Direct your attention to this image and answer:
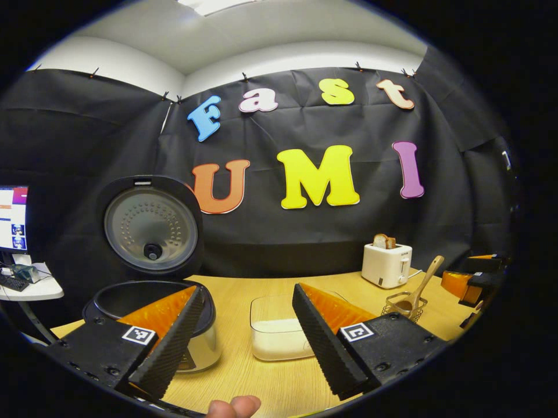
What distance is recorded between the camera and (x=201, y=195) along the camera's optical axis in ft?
2.696

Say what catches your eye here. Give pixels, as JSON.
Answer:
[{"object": "lit monitor", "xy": [0, 217]}, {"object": "small white desk", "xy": [32, 290]}, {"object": "pale wooden worktop", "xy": [274, 383]}]

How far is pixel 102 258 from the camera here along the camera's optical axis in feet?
1.814

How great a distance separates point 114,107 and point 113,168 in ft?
1.349

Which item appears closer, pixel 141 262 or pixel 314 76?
pixel 141 262

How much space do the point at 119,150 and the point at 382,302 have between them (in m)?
1.319

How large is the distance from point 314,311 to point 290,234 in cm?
62.8

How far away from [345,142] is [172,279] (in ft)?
2.593

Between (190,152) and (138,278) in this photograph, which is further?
(190,152)

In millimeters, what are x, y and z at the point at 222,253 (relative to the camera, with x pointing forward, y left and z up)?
(759, 241, -223)

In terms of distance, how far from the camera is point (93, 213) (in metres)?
0.537

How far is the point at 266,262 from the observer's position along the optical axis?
2.416ft

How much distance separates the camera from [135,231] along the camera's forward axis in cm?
27.1

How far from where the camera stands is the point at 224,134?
2.751ft

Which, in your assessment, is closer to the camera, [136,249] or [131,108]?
[136,249]

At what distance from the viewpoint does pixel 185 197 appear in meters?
0.280

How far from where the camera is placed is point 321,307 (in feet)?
0.348

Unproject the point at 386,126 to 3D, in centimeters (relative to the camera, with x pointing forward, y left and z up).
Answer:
(64.0, -49.5, 40.6)
